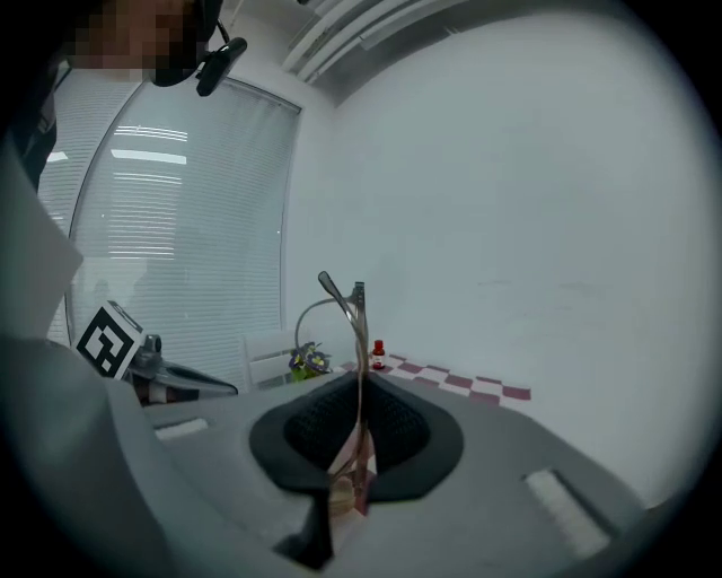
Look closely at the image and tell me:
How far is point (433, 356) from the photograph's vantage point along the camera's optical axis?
581 mm

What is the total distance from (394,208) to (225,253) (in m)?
0.789

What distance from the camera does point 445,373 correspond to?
0.517 metres

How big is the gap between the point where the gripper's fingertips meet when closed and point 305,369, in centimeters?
30.8

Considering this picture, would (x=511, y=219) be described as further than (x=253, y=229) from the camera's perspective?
No

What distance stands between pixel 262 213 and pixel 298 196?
9.35 inches

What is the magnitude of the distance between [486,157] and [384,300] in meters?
0.682

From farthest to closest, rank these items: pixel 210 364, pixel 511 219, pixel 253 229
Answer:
pixel 253 229 → pixel 210 364 → pixel 511 219

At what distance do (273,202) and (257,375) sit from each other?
88.3cm

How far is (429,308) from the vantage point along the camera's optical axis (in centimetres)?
59.8

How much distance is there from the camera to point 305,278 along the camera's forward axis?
0.925 m

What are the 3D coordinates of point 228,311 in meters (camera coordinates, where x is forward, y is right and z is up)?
(0.657, -0.614, -0.102)

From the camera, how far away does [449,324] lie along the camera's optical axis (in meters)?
0.545

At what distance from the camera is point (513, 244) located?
0.399m

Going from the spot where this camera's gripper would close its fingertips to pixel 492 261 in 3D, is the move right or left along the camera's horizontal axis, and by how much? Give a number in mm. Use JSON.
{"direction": "right", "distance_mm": 405}

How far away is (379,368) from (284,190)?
1.010 m

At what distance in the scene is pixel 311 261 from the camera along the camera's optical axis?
3.251 feet

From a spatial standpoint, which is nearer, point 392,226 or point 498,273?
point 498,273

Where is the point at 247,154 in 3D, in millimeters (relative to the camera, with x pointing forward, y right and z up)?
(662, -615, 718)

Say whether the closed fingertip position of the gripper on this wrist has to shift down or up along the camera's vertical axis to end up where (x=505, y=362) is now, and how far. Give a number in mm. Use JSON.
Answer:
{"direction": "down", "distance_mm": 175}

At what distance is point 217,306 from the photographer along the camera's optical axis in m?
0.621

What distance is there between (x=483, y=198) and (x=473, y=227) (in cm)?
10.7

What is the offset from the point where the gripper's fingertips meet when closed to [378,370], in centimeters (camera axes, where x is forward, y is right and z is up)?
(45.6, 6.1, -23.5)

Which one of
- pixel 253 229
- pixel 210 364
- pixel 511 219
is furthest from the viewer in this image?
pixel 253 229

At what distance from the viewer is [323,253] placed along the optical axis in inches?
38.50

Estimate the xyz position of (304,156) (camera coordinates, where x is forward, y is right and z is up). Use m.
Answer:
(0.878, -0.369, 0.830)

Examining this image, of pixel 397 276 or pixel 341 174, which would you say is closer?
pixel 397 276
